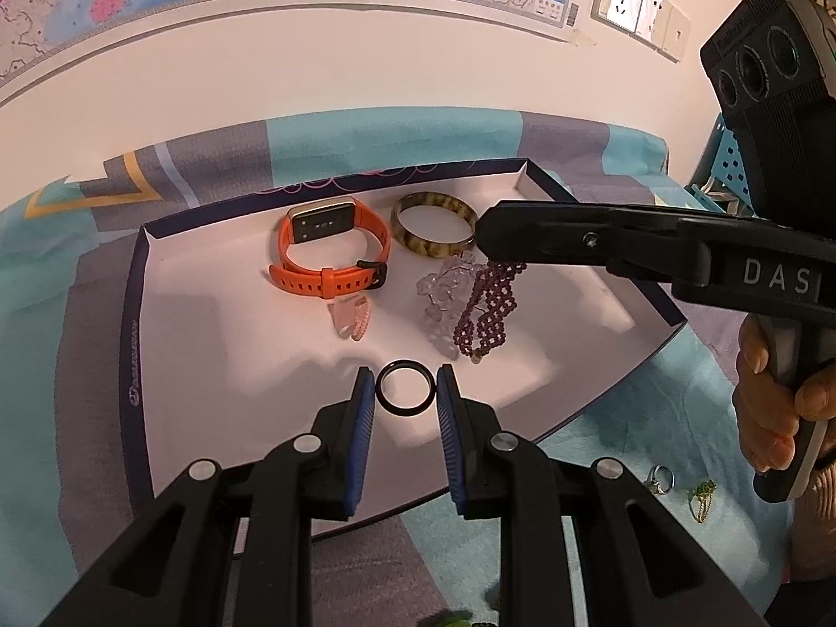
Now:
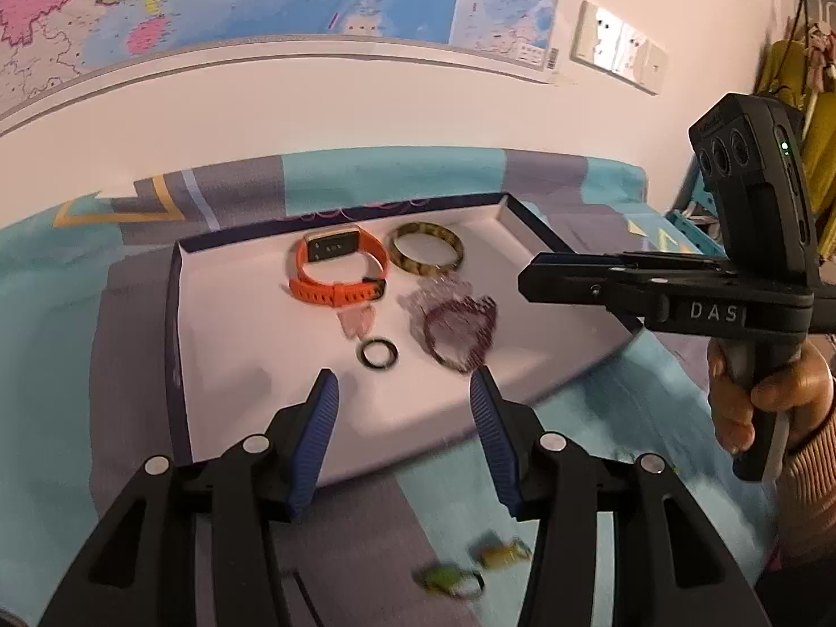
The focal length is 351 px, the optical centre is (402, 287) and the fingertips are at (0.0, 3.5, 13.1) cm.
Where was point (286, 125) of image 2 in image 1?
[271, 86]
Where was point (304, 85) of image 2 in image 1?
[290, 40]
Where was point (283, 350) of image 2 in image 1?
[263, 353]
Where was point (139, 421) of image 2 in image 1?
[101, 442]
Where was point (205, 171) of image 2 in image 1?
[179, 143]
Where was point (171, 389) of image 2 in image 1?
[126, 409]
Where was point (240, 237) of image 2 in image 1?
[216, 216]
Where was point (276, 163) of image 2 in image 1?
[260, 130]
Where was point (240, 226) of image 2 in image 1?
[218, 203]
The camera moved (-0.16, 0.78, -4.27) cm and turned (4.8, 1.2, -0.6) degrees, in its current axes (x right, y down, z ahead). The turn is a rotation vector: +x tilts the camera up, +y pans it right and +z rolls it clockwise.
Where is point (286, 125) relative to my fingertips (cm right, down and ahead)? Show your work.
Match in image 1: (271, 86)
Lens distortion: too large to triangulate
Depth ≈ 28.2 cm
Right of the camera ≈ -10.6 cm
Down from the camera ≈ -14.8 cm
From the fingertips = (right, down, depth) - fingertips = (-10.6, -14.8, 28.2) - (0.0, 3.5, 13.1) = (-10.6, -18.3, 15.1) cm
Would closing now pinch that exact spot? no
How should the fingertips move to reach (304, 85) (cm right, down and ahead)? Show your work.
Match in image 1: (290, 40)
Lens distortion: too large to triangulate
Depth ≈ 26.3 cm
Right of the camera ≈ -8.7 cm
Down from the camera ≈ -17.8 cm
From the fingertips = (right, down, depth) - fingertips = (-8.7, -17.8, 26.3) - (0.0, 3.5, 13.1) = (-8.7, -21.3, 13.2) cm
Would closing now pinch that exact spot? no
